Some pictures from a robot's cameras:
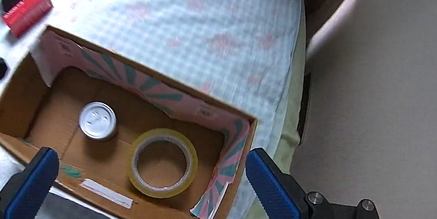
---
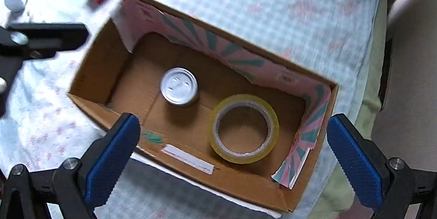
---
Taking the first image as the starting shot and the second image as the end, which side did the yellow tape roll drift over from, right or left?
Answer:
left
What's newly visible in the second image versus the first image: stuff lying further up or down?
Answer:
down
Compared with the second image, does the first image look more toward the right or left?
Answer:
right
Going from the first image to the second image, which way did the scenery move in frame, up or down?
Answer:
up
